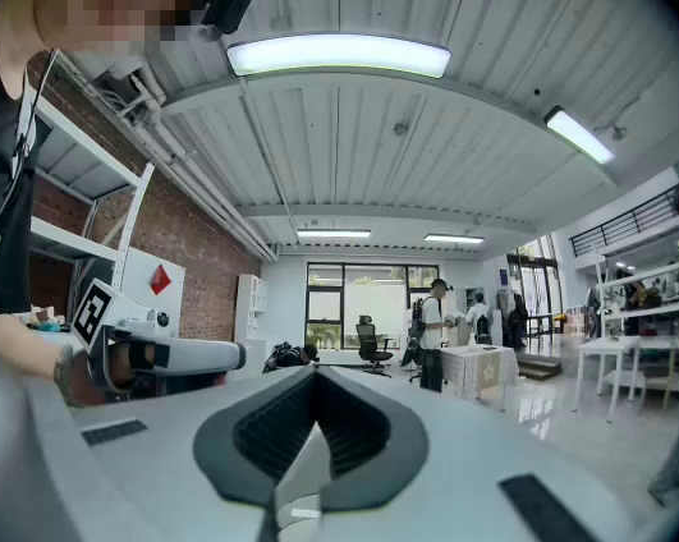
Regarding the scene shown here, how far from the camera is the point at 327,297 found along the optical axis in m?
4.106

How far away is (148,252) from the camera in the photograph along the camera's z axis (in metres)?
1.197

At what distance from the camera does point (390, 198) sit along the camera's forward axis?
246.6cm

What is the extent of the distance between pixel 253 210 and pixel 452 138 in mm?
2483

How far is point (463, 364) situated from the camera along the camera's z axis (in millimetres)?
1558

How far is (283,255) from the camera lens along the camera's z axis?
4.145 meters

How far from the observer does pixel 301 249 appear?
412.8 centimetres

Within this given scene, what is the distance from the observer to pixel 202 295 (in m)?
2.024

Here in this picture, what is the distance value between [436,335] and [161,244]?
2951mm

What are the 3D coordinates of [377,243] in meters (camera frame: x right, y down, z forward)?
(0.809, -0.579, 4.027)

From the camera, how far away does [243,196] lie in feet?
7.591

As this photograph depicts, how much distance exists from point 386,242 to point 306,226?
1.720 meters

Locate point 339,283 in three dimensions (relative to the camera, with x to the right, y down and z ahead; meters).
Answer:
(0.000, 0.265, 4.190)

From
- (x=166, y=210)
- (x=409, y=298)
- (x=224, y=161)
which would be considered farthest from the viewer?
(x=409, y=298)

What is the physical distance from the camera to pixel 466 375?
1.516 metres

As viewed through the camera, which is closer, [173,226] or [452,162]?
[173,226]

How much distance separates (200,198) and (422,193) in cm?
260.7

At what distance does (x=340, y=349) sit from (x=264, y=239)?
2732 mm

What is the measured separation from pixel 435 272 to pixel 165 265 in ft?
15.950

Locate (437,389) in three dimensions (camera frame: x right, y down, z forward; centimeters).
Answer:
(111.7, 130.2, 184.2)

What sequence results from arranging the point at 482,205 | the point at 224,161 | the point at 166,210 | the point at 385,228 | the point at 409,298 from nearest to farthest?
the point at 166,210 → the point at 224,161 → the point at 482,205 → the point at 385,228 → the point at 409,298

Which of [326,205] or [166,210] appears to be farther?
[326,205]

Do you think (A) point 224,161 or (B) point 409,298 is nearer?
(A) point 224,161
